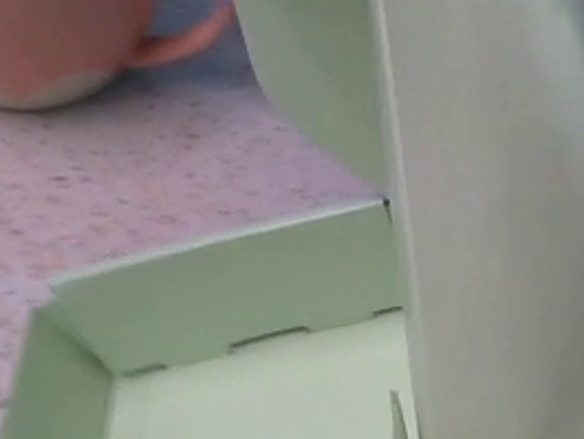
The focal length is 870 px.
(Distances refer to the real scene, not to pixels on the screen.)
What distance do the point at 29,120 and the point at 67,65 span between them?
0.038 meters

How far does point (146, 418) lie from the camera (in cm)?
25.8

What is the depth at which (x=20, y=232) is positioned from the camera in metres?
0.326

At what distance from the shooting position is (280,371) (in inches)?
10.11

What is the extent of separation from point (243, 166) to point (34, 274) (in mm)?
88

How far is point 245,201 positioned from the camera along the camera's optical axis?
0.337 m

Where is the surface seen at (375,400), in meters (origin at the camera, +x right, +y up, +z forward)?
(0.024, -0.051, 0.242)

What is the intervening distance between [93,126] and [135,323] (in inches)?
5.33

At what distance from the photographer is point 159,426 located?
25.5cm

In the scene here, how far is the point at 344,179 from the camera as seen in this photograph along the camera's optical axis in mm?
346

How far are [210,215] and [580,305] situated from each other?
0.290 meters

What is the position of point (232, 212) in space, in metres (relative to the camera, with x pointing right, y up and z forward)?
(-0.021, 0.002, 0.333)

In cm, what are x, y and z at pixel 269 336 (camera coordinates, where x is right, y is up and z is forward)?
(-0.6, -3.6, 26.6)

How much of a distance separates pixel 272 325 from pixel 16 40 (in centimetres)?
14.6

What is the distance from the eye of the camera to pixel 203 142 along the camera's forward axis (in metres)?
0.361

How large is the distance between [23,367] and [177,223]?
0.341 feet

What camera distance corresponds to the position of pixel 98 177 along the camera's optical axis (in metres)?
0.347

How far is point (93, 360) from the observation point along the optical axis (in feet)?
0.865
